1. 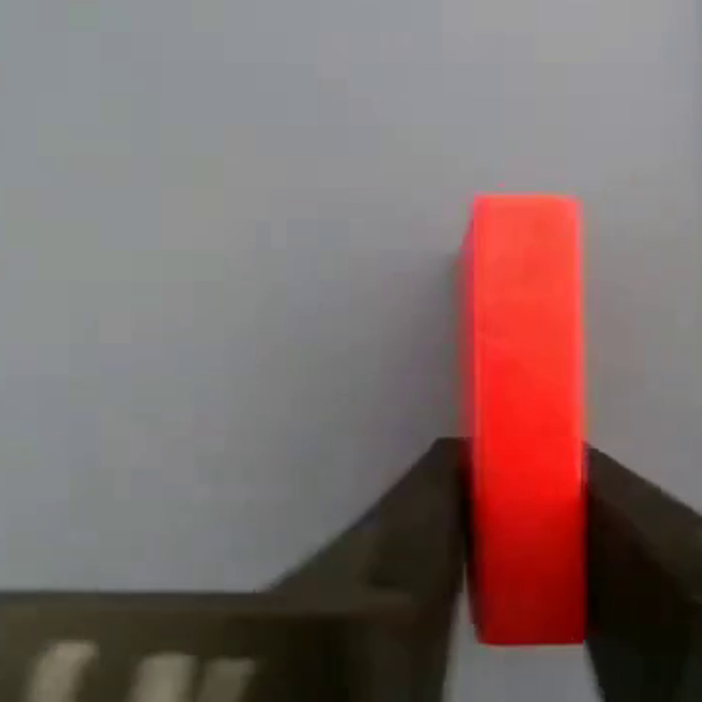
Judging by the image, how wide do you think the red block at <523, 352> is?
0.015m
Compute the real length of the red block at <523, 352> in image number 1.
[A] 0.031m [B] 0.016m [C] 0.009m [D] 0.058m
[D] 0.058m
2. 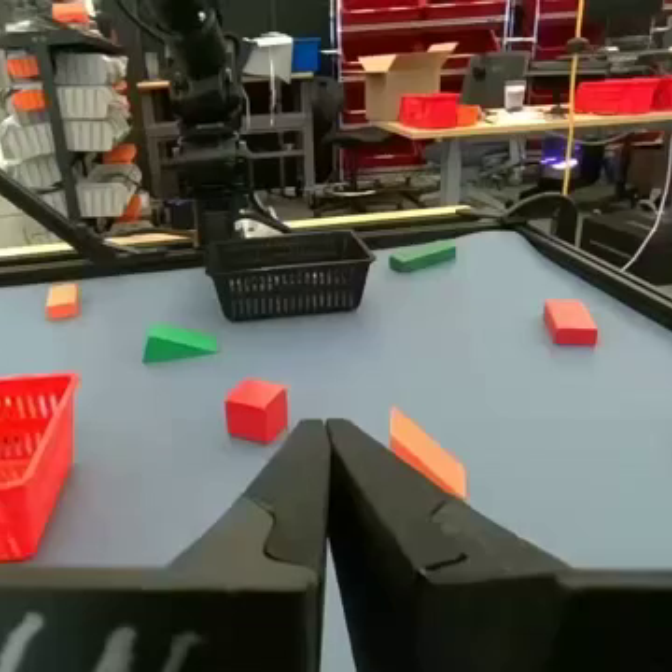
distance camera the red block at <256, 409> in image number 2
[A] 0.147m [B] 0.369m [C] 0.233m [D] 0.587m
[B] 0.369m
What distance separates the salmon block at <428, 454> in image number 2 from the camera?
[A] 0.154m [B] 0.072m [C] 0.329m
[C] 0.329m
